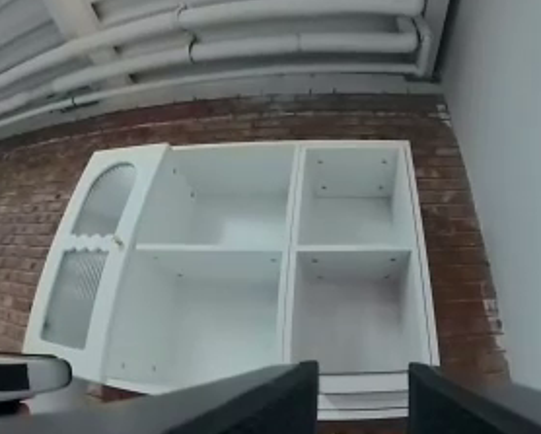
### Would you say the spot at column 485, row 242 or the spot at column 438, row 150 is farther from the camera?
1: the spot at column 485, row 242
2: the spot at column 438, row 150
2

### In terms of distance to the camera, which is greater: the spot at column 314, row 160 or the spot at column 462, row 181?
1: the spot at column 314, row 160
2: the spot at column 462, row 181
2

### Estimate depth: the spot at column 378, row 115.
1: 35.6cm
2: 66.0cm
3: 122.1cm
3

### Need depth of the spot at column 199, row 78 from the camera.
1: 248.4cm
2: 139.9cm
2

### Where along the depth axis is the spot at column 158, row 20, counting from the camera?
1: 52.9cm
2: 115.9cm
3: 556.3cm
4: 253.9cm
2

